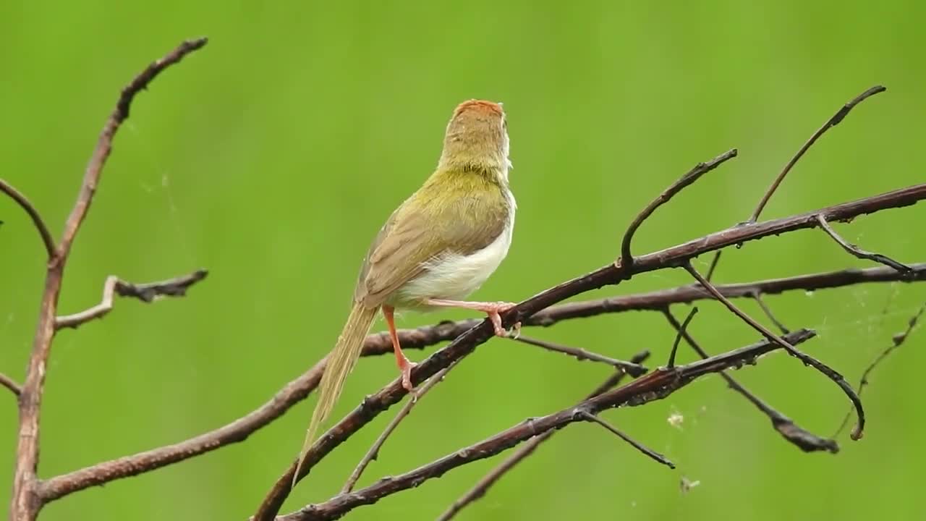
Q: I'd like to know the width of the perched bird at 432,247. Report lengths in centimetres. Return JSON.
A: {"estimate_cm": 4.5}
Q: For this image, determine the depth of the perched bird at 432,247. Report lengths in centimetres. Return JSON.
A: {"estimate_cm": 49.0}
Q: What's the biggest dimension of the branch at 424,341, in centimetres? Return JSON.
A: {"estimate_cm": 25.0}
Q: Could you tell me how far apart the branch at 424,341 and the perched bird at 432,247 really are, in centimetres? Return JSON.
A: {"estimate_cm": 2.9}
Q: Quick one: depth of the branch at 424,341, in centimetres? Return JSON.
A: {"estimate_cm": 48.6}
Q: Give me the longest visible dimension of the perched bird at 432,247. Report lengths in centimetres. Return JSON.
A: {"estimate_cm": 12.9}
